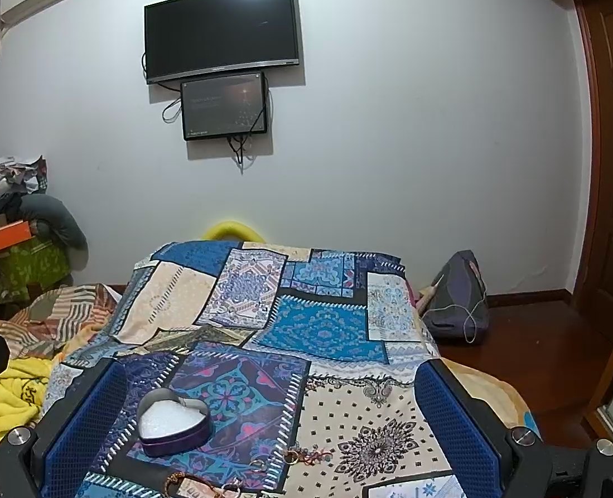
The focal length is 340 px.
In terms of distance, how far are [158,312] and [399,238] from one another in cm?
128.1

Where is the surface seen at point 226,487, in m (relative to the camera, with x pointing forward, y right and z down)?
(0.310, -0.083, 0.266)

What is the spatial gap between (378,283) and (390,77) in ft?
3.58

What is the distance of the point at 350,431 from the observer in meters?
0.40

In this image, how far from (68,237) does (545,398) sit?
8.132 feet

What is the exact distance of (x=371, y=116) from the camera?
1.53 m

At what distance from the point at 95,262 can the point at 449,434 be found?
81.79 inches

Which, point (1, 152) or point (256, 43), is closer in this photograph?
point (256, 43)

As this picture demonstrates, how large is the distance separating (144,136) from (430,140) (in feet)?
4.66

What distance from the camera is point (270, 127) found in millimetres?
1550

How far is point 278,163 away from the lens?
160.2cm

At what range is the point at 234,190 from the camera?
1640 millimetres

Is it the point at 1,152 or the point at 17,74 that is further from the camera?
the point at 1,152

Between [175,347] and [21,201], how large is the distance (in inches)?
58.72

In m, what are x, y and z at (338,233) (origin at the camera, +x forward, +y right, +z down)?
(1.710, 0.158, -0.078)

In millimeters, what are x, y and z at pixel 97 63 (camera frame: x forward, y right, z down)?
(1406, -1084, -1027)

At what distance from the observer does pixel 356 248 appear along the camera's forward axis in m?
1.74

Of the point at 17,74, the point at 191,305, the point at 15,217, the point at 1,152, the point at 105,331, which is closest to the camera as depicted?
the point at 105,331

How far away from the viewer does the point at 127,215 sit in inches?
65.46

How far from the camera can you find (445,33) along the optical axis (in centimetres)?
139.5

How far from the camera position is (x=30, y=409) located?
0.45 m

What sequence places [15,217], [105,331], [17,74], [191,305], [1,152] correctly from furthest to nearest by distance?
[1,152] → [17,74] → [15,217] → [191,305] → [105,331]
